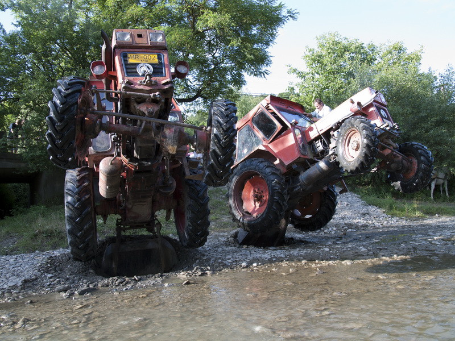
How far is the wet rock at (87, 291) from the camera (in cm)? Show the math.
Edges: (75, 293), (96, 289)
Physical span ≈ 26.4 cm
Span in the image = √((96 − 75)² + (293 − 289)²) = 21 px
Focal length ≈ 420 px
Distance from the camera = focal length × physical span / span in the image = 420 × 26.4 / 21 = 528.0 cm
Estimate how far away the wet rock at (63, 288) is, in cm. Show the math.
Edges: (55, 289), (71, 286)
Physical span ≈ 20.0 cm
Span in the image = √((71 − 55)² + (289 − 286)²) = 16 px
Distance from the camera = focal length × physical span / span in the image = 420 × 20.0 / 16 = 525.0 cm
